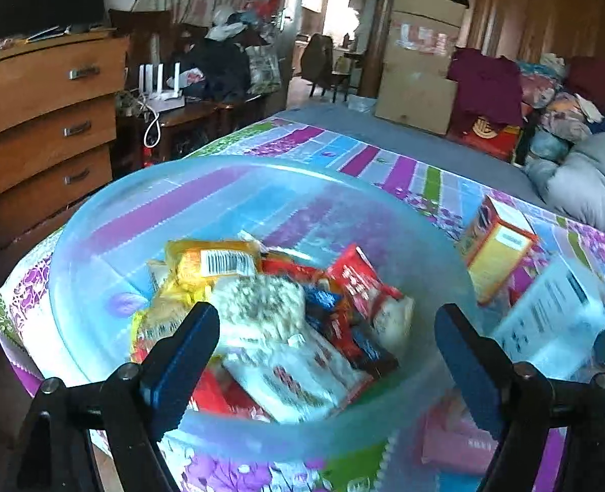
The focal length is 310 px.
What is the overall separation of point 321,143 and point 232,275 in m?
0.655

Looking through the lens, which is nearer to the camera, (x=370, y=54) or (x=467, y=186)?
(x=467, y=186)

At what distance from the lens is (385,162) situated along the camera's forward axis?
2.666 ft

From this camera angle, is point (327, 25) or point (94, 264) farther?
point (327, 25)

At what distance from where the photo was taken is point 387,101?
1.599 metres

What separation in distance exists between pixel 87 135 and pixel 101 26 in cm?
51.2

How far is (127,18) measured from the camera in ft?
3.393

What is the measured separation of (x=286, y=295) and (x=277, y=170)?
7.86 inches

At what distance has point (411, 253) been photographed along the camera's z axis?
314mm

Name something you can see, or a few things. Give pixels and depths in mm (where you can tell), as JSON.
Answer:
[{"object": "flowered bedspread", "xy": [381, 168], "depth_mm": 776}, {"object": "wooden dresser", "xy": [21, 108]}, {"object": "clear plastic bowl", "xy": [76, 270]}]

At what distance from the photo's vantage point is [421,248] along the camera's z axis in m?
0.302

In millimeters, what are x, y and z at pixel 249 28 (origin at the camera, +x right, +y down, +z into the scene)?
(-379, -1396, 1652)

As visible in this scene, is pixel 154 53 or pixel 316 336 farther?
pixel 154 53

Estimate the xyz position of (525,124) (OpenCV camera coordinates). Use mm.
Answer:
(1278, -689, 1361)

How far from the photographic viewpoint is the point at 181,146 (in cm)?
132.2

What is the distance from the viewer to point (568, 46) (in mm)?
1202

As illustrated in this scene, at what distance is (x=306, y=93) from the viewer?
158.84 inches

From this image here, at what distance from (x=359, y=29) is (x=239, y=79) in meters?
3.072
